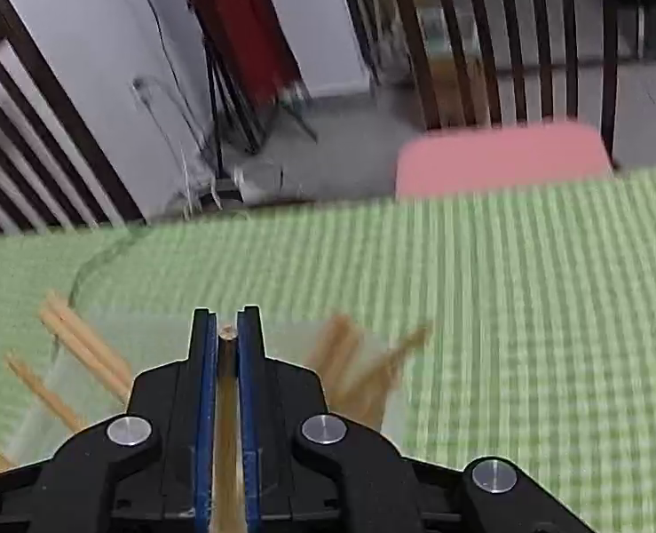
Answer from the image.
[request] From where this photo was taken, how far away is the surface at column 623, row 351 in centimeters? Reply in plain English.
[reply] Around 33.3 cm.
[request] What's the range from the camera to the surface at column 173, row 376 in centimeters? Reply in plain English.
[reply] Around 10.2 cm.
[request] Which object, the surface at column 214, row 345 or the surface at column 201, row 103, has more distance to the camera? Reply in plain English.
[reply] The surface at column 201, row 103 is more distant.
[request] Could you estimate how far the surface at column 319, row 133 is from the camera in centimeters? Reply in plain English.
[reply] The surface at column 319, row 133 sits about 187.9 cm away.
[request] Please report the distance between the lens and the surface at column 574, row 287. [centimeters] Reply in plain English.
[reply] It's roughly 37.7 cm from the lens.
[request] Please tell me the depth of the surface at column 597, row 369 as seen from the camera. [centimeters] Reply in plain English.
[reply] About 33.2 cm from the camera.
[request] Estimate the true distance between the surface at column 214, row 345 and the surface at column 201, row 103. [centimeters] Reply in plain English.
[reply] I'd say 177.9 cm.
